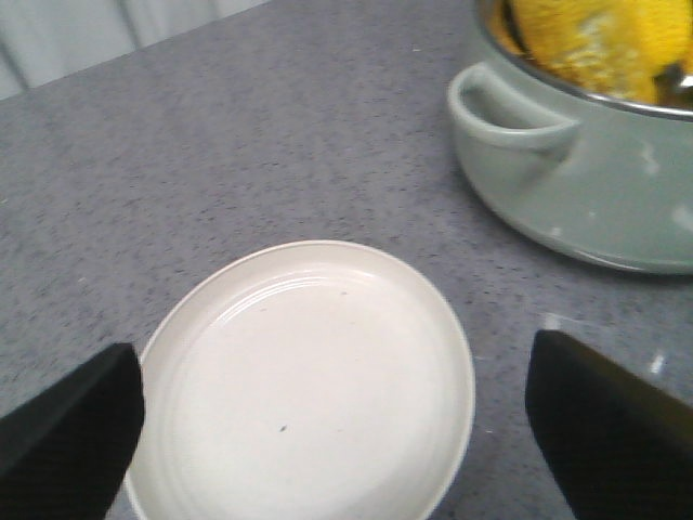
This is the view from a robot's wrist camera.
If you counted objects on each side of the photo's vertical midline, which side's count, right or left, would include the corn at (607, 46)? right
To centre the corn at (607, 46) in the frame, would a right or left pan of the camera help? right
